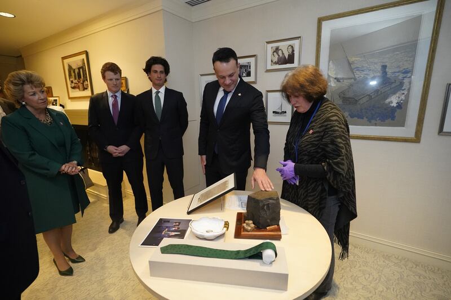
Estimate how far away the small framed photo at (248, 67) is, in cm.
250.2
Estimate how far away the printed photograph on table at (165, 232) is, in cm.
111.9
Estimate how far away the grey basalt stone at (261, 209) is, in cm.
107.1
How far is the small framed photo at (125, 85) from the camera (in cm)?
291.0
